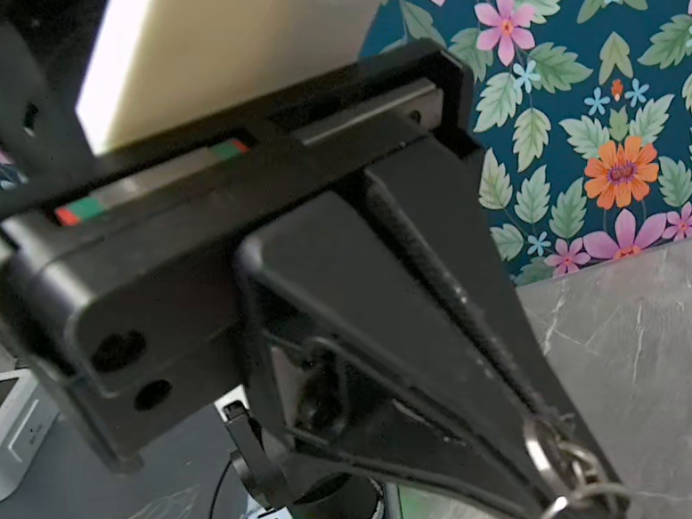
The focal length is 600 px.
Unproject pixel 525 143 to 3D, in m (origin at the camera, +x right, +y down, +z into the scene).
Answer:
(0.210, -0.134, 0.719)

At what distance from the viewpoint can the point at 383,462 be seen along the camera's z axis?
0.414 ft

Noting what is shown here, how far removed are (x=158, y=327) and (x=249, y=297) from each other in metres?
0.014

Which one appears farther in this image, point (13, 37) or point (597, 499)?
point (13, 37)

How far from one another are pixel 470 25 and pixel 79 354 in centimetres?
63.4

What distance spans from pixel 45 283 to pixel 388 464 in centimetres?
6.1

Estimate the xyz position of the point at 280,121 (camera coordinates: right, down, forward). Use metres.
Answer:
(-0.010, -0.024, 0.132)

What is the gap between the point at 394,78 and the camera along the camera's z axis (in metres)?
0.148

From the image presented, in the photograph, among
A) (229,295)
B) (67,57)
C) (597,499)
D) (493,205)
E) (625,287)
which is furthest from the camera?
(493,205)

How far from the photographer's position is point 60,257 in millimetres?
108

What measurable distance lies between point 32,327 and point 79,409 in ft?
0.052

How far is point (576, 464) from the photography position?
10.0 cm

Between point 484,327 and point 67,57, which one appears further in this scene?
point 67,57

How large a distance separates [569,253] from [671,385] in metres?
0.297

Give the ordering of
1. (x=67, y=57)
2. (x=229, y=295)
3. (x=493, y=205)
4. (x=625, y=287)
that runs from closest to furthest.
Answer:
1. (x=229, y=295)
2. (x=67, y=57)
3. (x=625, y=287)
4. (x=493, y=205)

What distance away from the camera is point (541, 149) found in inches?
28.38

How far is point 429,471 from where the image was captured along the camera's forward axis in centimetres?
11.6

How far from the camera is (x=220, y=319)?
0.120 meters

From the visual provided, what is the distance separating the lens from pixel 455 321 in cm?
11.5

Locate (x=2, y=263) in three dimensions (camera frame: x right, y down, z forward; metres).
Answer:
(-0.045, 0.002, 0.111)

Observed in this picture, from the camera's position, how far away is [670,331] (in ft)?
1.853

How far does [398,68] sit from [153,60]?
55 millimetres
